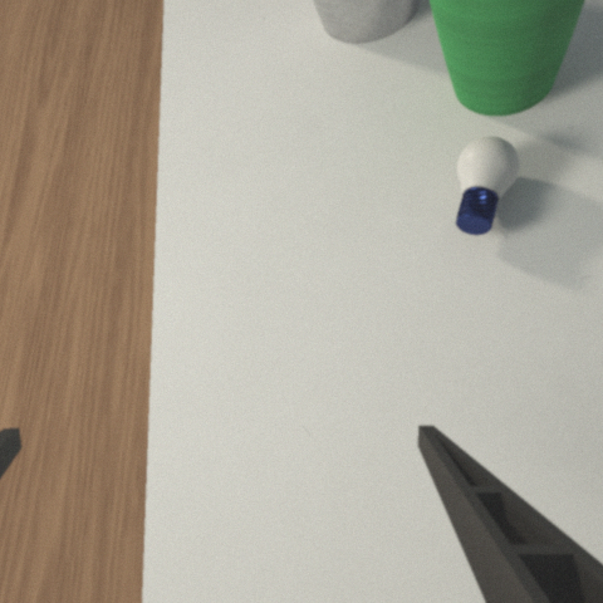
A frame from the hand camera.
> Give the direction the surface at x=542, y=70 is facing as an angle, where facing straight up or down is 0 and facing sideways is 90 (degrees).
80
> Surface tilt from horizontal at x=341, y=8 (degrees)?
84
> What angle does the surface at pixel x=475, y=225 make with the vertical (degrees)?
0
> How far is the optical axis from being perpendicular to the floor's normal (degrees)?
58
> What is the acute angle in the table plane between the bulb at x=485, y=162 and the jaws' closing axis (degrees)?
69
